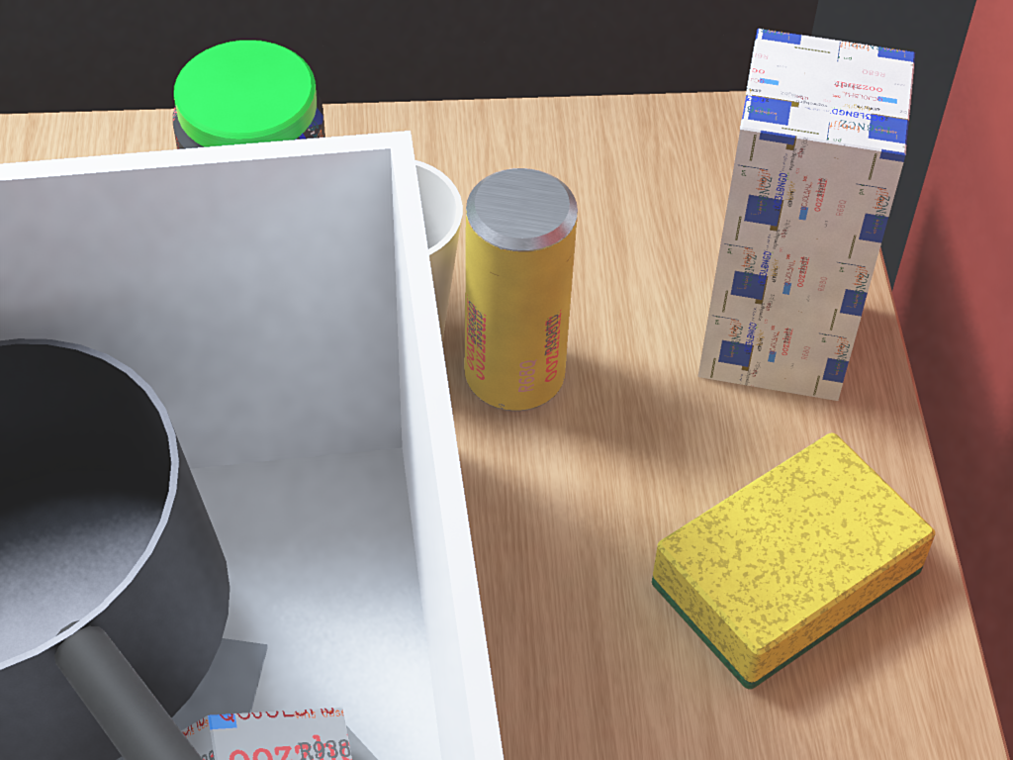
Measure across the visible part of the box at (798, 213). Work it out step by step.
Actual size: about 7.4 cm
Endpoints: (728, 201), (884, 228)
Size in pixels = sqrt((884 - 728)^2 + (228 - 201)^2) = 158 px
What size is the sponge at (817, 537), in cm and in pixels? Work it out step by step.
Actual size: about 12.0 cm
Endpoints: (689, 626), (890, 487)
Size in pixels = sqrt((890 - 689)^2 + (626 - 487)^2) = 244 px
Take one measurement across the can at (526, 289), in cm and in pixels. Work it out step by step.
Actual size: about 5.2 cm
Endpoints: (465, 288), (571, 290)
Size in pixels = sqrt((571 - 465)^2 + (290 - 288)^2) = 106 px
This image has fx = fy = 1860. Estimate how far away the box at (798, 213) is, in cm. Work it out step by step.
Distance = focal length * actual size / size in pixels = 1860 * 7.4 / 158 = 87.1 cm
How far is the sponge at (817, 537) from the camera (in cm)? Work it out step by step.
Distance = focal length * actual size / size in pixels = 1860 * 12.0 / 244 = 91.5 cm
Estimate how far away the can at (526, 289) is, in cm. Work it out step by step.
Distance = focal length * actual size / size in pixels = 1860 * 5.2 / 106 = 91.2 cm
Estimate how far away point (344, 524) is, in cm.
92.1
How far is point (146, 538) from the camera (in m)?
0.847
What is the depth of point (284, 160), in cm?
77.6
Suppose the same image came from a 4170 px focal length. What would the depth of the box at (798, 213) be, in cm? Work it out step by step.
Distance = focal length * actual size / size in pixels = 4170 * 7.4 / 158 = 195.3 cm
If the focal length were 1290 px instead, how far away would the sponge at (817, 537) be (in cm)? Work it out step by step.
Distance = focal length * actual size / size in pixels = 1290 * 12.0 / 244 = 63.4 cm
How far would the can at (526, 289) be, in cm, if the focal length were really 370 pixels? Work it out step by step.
Distance = focal length * actual size / size in pixels = 370 * 5.2 / 106 = 18.2 cm
